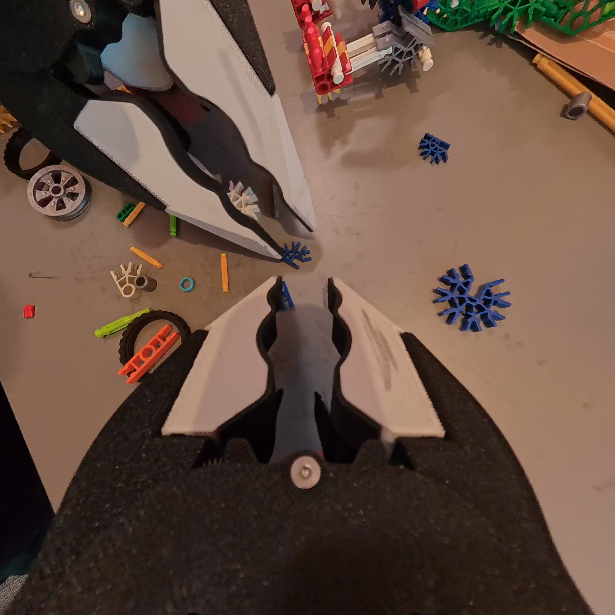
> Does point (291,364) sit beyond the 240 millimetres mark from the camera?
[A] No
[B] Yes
A
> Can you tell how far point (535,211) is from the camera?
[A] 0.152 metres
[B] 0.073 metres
A
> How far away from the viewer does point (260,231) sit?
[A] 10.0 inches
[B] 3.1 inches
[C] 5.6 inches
C
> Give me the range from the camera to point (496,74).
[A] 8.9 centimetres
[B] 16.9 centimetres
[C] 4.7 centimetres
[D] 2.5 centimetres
B
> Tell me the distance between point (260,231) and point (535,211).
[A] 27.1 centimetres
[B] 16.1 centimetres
B
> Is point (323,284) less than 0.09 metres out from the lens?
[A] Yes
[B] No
B
